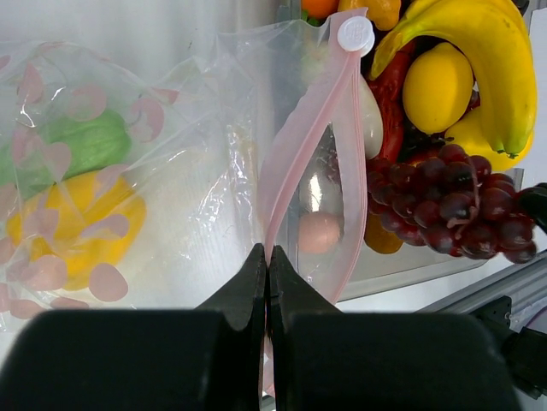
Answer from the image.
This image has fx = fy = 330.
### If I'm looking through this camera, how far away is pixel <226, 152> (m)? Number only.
0.333

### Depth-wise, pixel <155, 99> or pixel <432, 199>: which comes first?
pixel <432, 199>

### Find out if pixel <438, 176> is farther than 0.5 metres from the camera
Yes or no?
no

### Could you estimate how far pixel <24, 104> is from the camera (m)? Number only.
0.265

